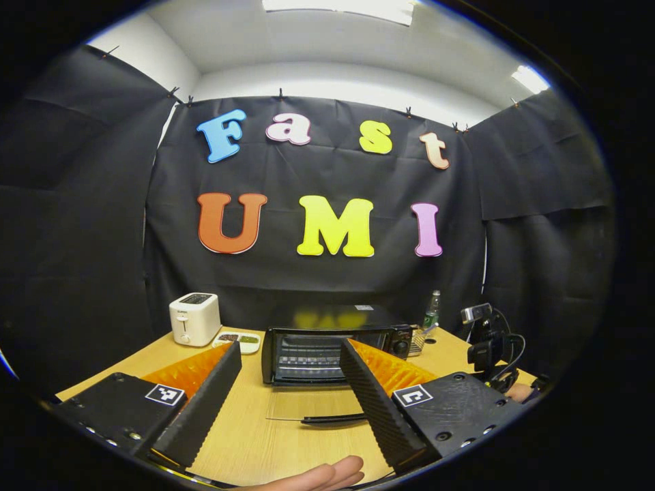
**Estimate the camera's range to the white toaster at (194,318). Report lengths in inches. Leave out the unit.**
21.4

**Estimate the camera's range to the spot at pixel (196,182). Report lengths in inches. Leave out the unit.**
36.1

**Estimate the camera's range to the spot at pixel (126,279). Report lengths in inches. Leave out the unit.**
25.0

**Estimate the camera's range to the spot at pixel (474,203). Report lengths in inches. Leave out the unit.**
41.9

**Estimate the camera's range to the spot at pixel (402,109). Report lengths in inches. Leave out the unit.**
45.2

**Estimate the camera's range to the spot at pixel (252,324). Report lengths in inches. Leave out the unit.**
34.9

